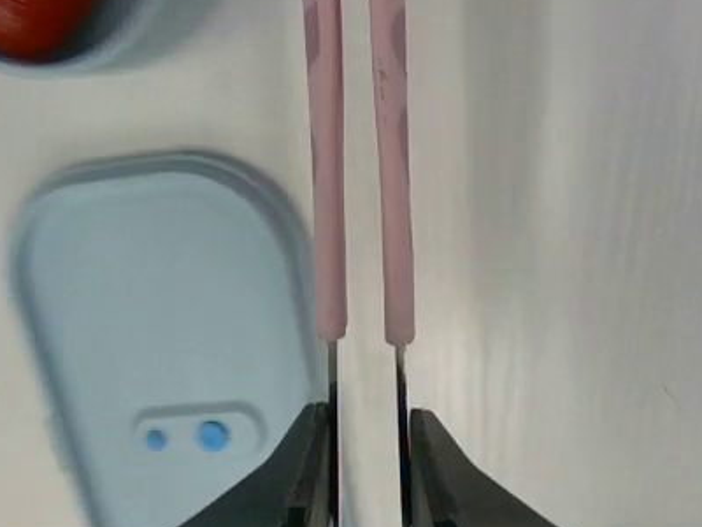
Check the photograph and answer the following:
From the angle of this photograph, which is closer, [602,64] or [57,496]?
[602,64]

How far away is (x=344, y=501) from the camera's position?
239mm

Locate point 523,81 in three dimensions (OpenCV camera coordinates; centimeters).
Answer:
(4.9, -5.1, 19.8)

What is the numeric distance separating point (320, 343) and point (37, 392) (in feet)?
0.35

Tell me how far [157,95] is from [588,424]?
0.17 m

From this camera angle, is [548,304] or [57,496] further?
[57,496]

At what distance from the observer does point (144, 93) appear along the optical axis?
214 mm

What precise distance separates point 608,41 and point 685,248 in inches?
2.54

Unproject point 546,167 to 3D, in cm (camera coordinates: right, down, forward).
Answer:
(5.7, -2.8, 20.3)

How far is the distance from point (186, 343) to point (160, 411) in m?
0.03

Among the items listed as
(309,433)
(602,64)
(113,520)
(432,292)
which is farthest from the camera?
(113,520)

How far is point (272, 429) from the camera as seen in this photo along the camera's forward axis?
23.4 cm

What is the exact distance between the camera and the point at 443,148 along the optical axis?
206 millimetres

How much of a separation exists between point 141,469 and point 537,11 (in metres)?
0.20

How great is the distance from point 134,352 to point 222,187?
66 mm

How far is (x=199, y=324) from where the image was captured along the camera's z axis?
227mm

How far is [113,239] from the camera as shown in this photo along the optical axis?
222 mm

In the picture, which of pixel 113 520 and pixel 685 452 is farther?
pixel 113 520

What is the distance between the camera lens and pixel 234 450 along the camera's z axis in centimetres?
23.7

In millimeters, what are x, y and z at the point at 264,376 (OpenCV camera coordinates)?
(-29, 38, 229)

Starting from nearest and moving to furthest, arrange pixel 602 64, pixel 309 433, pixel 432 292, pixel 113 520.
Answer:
pixel 309 433, pixel 602 64, pixel 432 292, pixel 113 520

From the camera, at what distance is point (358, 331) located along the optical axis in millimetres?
224

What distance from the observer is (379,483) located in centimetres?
23.7
